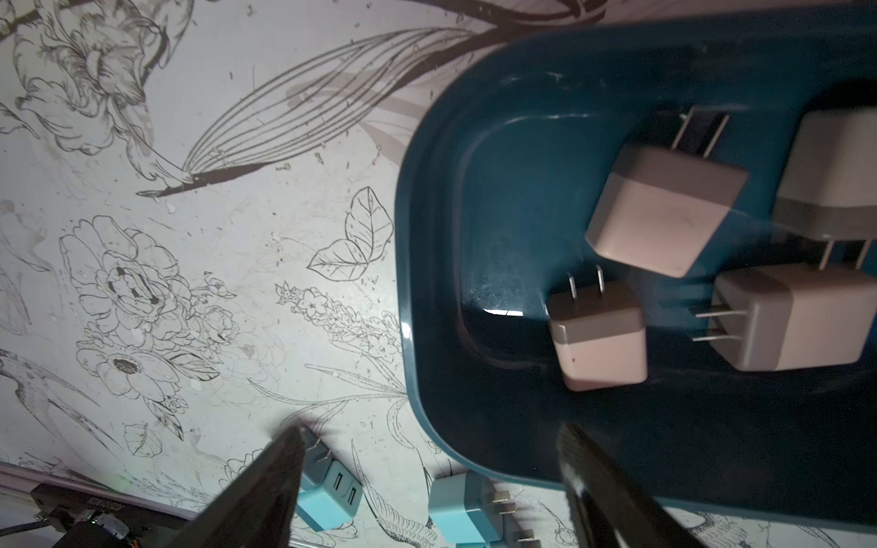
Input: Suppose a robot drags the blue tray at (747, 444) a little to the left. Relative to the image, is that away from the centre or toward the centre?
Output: toward the centre
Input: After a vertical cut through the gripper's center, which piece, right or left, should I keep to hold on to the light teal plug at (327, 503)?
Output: left
